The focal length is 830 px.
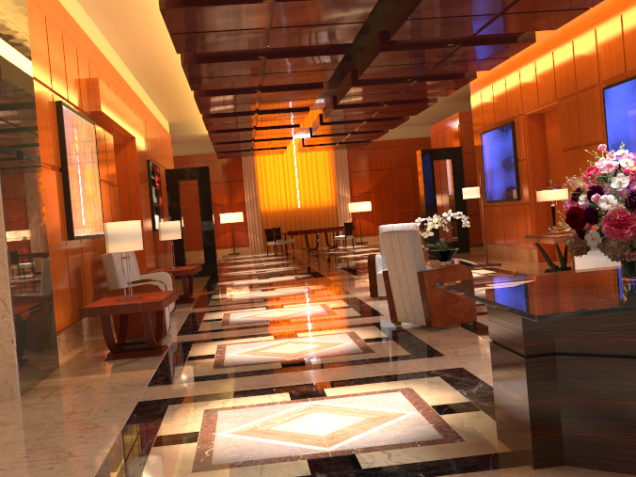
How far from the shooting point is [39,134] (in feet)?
25.6

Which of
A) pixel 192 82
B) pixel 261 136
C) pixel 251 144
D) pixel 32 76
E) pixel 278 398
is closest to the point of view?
pixel 278 398

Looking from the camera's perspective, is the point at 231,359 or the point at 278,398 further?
the point at 231,359

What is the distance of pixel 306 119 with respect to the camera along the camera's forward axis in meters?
26.0

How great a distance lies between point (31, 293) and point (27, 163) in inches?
43.8

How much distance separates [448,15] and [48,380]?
571cm

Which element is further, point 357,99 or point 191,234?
point 191,234

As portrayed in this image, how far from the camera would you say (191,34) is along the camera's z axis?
30.2ft

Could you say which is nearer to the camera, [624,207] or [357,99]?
[624,207]

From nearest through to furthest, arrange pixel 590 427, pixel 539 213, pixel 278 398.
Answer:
pixel 590 427, pixel 278 398, pixel 539 213

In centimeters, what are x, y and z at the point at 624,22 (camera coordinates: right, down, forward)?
(395, -279, 1066)

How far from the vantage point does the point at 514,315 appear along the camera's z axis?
3686 mm

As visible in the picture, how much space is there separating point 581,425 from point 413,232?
4.29 meters

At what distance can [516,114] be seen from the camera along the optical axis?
15.0 metres

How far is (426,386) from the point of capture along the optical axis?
17.9 feet

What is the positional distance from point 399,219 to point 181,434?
26.7 metres

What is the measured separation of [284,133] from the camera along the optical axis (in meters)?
20.8

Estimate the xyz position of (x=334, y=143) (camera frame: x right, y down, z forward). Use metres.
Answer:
(0.51, -2.92, 25.61)

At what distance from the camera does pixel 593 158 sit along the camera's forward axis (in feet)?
39.3

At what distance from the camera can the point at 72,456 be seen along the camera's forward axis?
4.49 meters

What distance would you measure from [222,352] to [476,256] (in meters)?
11.2

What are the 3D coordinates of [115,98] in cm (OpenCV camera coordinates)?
(-292, -202, 1203)

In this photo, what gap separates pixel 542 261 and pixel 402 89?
3942 millimetres
